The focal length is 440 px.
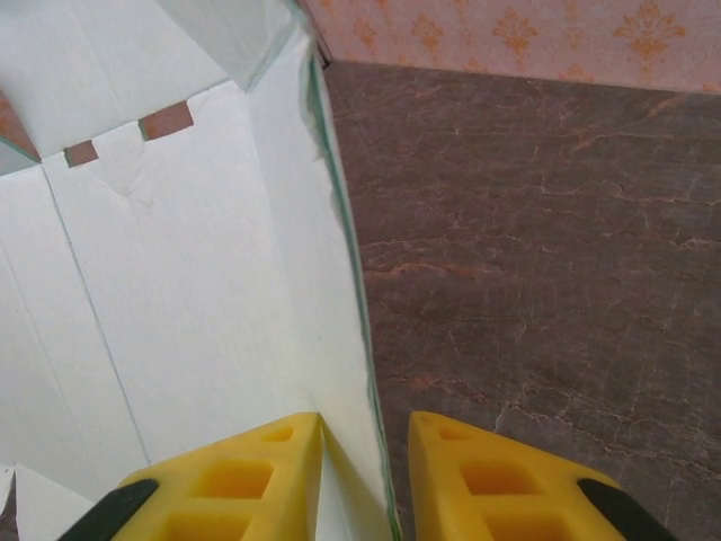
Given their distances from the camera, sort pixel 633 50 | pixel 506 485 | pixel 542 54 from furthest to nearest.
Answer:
pixel 542 54 → pixel 633 50 → pixel 506 485

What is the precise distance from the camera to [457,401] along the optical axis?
0.979ft

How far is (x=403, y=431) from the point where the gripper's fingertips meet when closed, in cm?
22.4

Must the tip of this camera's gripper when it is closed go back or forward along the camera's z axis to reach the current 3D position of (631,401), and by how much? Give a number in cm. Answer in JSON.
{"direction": "forward", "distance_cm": 16.0}

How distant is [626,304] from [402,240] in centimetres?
19.5

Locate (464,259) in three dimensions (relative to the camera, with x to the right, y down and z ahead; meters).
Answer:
(0.084, -0.006, 0.372)

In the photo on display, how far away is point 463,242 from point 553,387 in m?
0.148

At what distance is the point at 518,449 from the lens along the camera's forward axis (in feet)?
0.239

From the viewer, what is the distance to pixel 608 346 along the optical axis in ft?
0.912

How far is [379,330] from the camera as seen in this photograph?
365 millimetres

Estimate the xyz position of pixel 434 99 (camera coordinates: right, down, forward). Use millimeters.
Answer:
(87, -210, 552)

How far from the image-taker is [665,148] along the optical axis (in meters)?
0.355

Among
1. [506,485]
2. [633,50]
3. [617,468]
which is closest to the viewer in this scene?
[506,485]

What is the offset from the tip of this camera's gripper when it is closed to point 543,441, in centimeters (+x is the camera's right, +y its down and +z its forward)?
(10.6, 6.9, 16.7)

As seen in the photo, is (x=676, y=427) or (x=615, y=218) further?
(x=615, y=218)

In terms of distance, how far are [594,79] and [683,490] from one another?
0.393 m

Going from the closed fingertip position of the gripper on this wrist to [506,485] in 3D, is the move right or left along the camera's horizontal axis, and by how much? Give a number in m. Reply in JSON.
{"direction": "right", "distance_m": 0.023}

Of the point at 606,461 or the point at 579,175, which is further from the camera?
the point at 579,175

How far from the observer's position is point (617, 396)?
0.258m

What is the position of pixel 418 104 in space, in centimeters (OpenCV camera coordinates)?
(6.8, -20.7, 56.0)

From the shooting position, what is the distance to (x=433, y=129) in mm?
511

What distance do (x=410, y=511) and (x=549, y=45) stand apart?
471mm

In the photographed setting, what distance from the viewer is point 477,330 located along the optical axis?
0.325 meters

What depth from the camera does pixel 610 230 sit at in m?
0.329

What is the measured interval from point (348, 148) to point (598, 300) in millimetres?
367

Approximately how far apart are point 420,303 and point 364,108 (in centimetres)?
35.9

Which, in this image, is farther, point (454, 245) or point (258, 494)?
point (454, 245)
